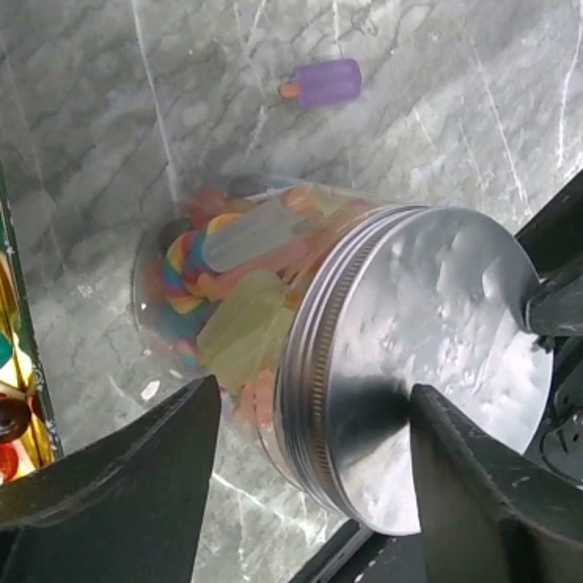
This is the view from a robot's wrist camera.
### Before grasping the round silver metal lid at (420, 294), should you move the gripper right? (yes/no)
yes

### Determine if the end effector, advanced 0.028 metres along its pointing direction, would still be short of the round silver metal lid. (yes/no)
no

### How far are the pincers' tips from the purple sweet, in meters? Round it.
0.13

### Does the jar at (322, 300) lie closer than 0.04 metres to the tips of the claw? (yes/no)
yes

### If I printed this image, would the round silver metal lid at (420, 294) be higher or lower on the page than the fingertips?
higher

